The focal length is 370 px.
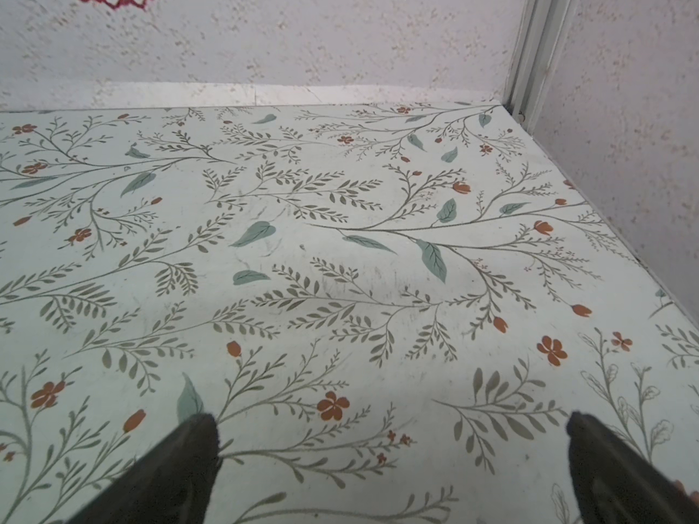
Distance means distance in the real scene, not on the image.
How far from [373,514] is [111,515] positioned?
0.390ft

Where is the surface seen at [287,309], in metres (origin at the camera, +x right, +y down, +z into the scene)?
(-0.036, 0.026, 0.230)

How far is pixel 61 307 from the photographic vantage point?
0.237 meters

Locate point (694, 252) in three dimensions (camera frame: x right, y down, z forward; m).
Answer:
(0.280, -0.007, 0.263)

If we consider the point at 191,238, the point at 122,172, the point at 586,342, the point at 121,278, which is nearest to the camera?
the point at 586,342

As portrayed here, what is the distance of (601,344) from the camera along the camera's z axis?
206 mm

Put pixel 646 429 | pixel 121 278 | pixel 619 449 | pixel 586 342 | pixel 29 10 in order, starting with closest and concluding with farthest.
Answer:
pixel 619 449
pixel 646 429
pixel 586 342
pixel 121 278
pixel 29 10

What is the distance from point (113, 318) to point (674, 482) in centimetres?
29.9

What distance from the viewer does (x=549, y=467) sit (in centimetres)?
16.7

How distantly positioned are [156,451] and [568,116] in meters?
0.467

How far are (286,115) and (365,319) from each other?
0.854ft

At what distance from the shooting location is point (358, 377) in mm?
201

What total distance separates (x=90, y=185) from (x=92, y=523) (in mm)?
310

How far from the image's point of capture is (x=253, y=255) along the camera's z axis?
0.856 ft

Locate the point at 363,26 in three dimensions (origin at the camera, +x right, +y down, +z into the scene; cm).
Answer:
(1.7, -25.6, 40.3)

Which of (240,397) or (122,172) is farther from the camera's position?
(122,172)

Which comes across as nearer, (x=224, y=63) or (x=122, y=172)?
(x=122, y=172)

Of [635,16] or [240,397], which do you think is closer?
[240,397]

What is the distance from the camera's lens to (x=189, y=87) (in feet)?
1.439

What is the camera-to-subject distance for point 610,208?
0.343 m

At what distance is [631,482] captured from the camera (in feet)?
0.222

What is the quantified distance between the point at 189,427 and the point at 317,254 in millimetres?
172

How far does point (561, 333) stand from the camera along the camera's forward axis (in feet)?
0.695
